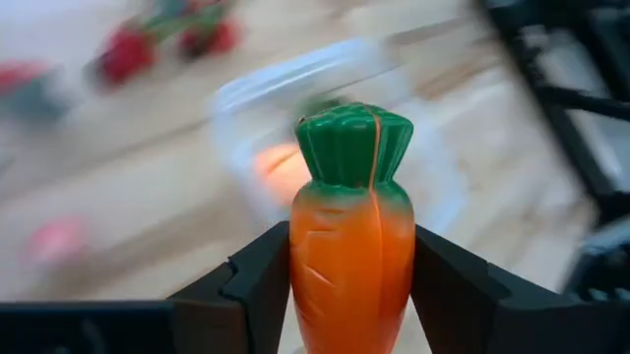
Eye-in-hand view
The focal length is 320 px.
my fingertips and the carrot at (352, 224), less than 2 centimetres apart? nope
